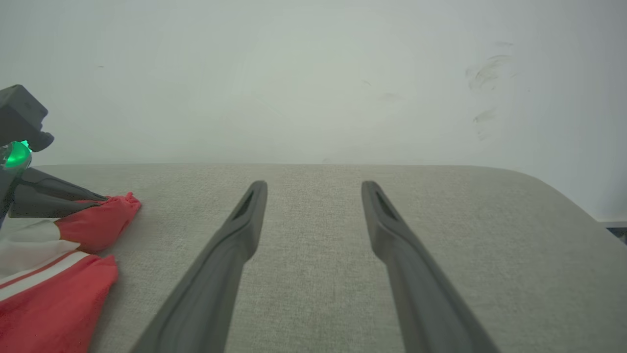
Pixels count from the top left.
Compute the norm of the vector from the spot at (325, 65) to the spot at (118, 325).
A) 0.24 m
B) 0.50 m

B)

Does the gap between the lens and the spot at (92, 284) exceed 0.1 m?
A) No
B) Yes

B)

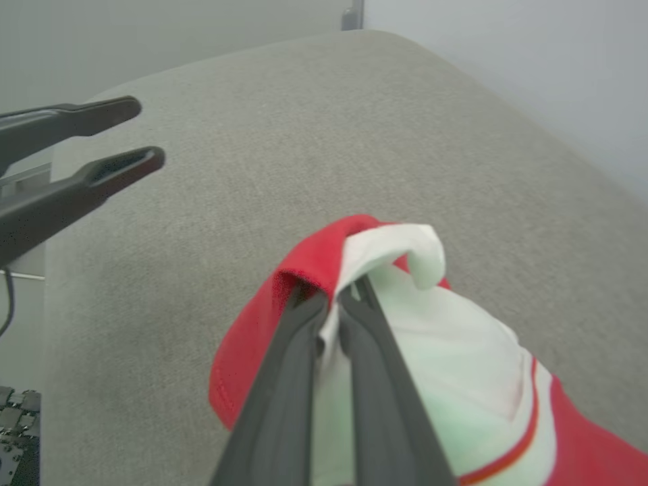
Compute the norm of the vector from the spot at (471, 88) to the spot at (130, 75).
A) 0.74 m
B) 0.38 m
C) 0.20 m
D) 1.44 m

A)

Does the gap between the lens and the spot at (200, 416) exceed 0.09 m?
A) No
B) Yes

B)

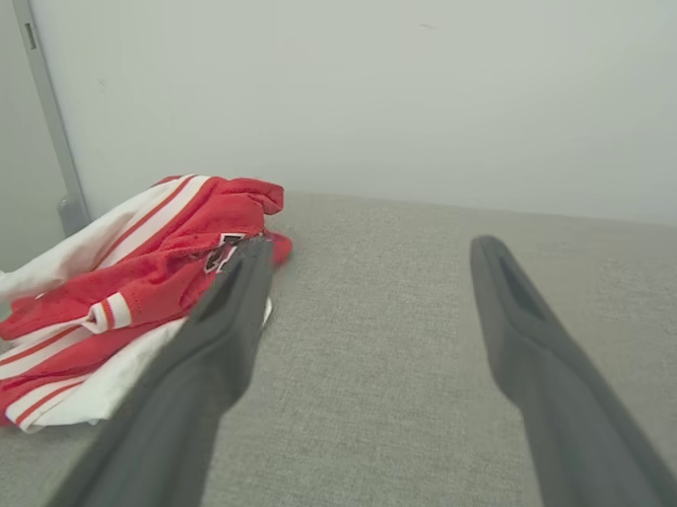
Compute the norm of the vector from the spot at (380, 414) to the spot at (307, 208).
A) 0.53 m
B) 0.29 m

B)

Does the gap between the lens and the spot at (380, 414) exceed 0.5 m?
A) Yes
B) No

B)

